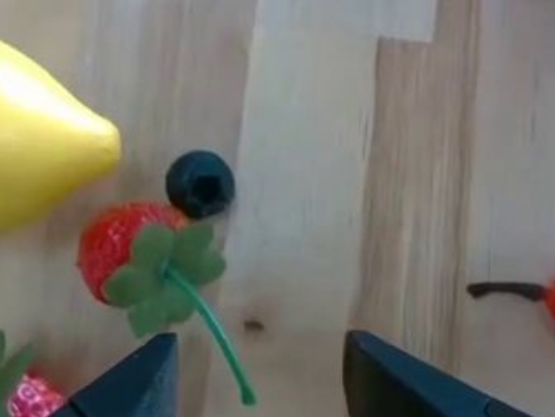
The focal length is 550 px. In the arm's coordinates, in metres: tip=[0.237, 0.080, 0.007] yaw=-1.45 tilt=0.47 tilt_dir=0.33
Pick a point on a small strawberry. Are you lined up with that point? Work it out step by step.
Small strawberry: pixel (128, 251)
Spot straight below the gripper: (273, 357)
Offset right in the image ~ -0.030 m
Offset up in the image ~ 0.023 m
Image right, in the arm's axes = (cos(yaw), sin(yaw)) = (cos(-1.45), sin(-1.45)) = (0.121, -0.993)
Image up, in the arm's axes = (-sin(yaw), cos(yaw)) = (0.993, 0.121)
Move = offset right * image right + offset up * image up = -0.030 * (0.121, -0.993) + 0.023 * (0.993, 0.121) = (0.019, 0.033) m
New position = tip + move = (0.237, 0.080) + (0.019, 0.033) = (0.256, 0.113) m
Distance to move = sqrt(0.019**2 + 0.033**2) = 0.038 m
Lined up (within 0.02 m)? 0.038 >= 0.02, so no
